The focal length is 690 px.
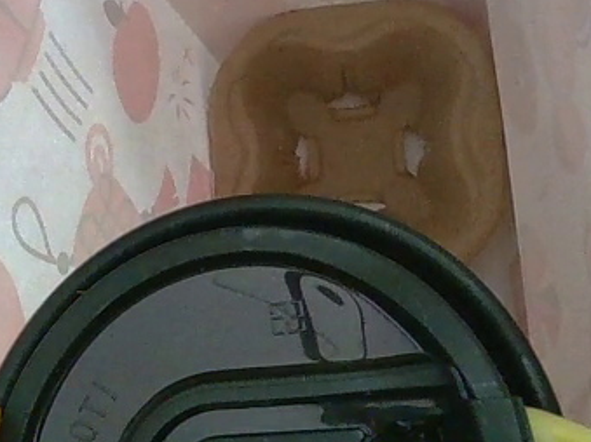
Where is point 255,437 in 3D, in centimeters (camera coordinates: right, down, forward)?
(-0.5, 2.8, 8.9)

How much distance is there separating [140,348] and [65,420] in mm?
14

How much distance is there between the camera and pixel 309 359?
0.094 m

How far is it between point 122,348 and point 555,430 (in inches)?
2.26

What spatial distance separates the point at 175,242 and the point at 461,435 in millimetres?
47

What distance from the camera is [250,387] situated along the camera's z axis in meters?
0.092

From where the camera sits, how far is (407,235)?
0.105m

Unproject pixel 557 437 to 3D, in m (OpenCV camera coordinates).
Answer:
(0.032, 0.027, 0.086)

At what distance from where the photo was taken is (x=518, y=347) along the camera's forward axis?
0.327ft

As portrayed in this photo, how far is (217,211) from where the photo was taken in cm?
10.5

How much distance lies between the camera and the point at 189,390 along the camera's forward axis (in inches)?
3.63

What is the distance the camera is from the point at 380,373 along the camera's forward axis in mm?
91

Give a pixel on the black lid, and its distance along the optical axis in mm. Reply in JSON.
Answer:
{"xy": [267, 418], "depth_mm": 90}

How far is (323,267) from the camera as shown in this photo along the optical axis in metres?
0.099
